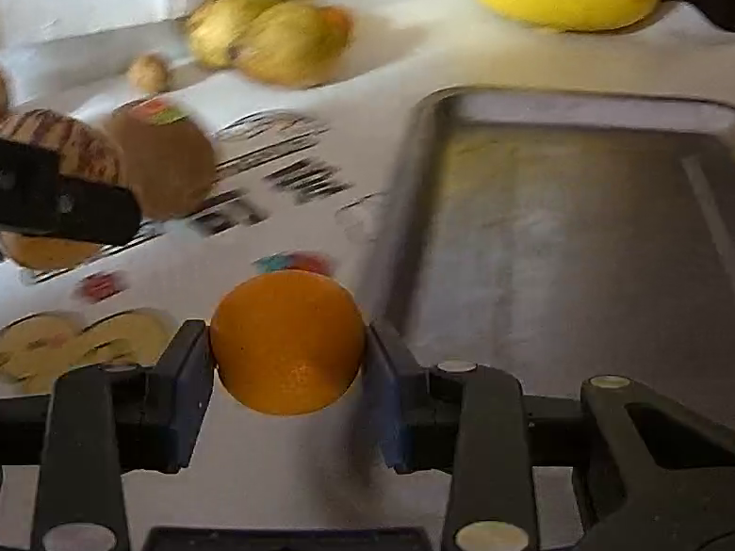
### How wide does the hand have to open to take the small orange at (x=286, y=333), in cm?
I'd say 2.8 cm.

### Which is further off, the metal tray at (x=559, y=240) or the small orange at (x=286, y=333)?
The metal tray.

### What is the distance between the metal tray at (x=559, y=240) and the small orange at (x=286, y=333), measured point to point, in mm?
Somewhere around 202 mm.

